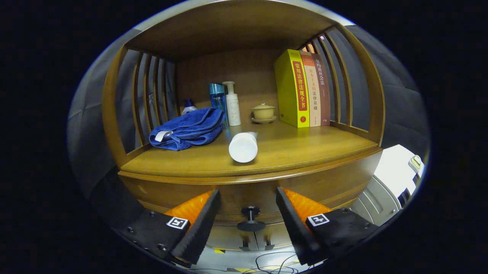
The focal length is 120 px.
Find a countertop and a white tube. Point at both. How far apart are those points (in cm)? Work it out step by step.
Countertop: at (305, 148), depth ~ 18.5 cm
White tube: at (244, 146), depth ~ 15.4 cm
Offset in the image plane ~ 9.7 cm
Depth offset = 18.5 - 15.4 = 3.1 cm
Total distance = sqrt(offset in the image plane**2 + depth offset**2) = sqrt(9.7**2 + 3.1**2) = 10.2 cm
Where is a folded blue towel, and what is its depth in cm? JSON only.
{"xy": [188, 129], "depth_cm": 23.5}
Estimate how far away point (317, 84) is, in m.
0.27
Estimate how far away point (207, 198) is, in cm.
12.0
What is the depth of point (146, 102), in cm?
24.4
